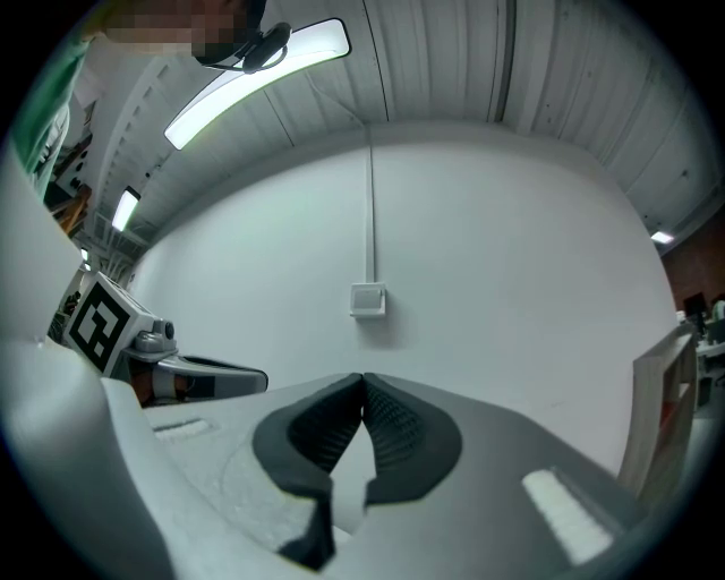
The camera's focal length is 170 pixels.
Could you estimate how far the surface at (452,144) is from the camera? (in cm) Close to 67.0 cm.
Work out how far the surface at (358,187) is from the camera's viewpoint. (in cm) Estimated at 64.8 cm.
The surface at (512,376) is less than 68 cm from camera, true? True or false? True
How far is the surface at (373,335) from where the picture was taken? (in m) Roughly 0.428 m.
